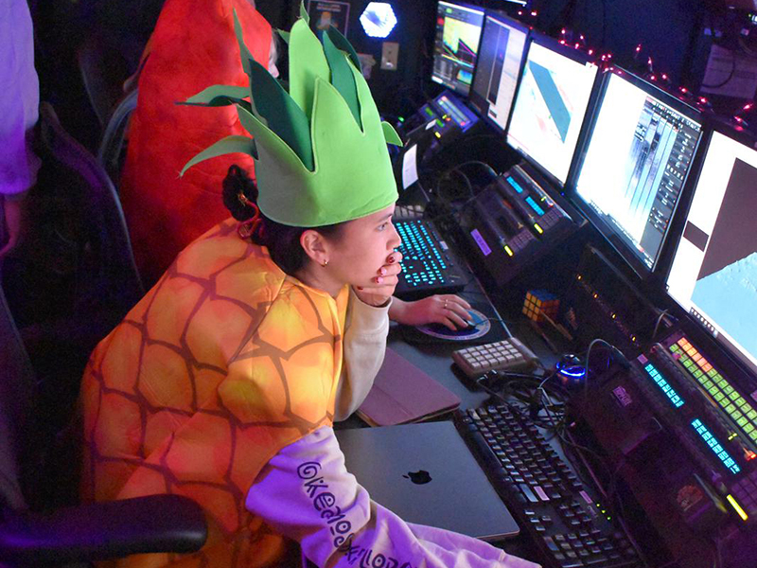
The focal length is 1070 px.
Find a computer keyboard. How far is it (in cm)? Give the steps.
Location: (495, 358)
Edges: (454, 361), (535, 355)
Size in the image = sqrt((535 - 454)^2 + (361 - 355)^2) = 81 px
Real size: about 14.3 cm
Depth = focal length * real size / size in the image = 1070 * 14.3 / 81 = 188.9 cm
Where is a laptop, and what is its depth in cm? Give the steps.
Location: (427, 478)
Edges: (338, 431), (518, 529)
Size in the image = sqrt((518 - 338)^2 + (529 - 431)^2) = 205 px
Real size: about 31.2 cm
Depth = focal length * real size / size in the image = 1070 * 31.2 / 205 = 162.8 cm
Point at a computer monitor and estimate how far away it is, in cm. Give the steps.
Location: (635, 167)
Edges: (635, 271), (641, 79)
Size in the image = sqrt((641 - 635)^2 + (271 - 79)^2) = 192 px
Real size: about 33.3 cm
Depth = focal length * real size / size in the image = 1070 * 33.3 / 192 = 185.6 cm
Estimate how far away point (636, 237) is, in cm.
184.9
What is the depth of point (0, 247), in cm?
189.9
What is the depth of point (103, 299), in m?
2.044
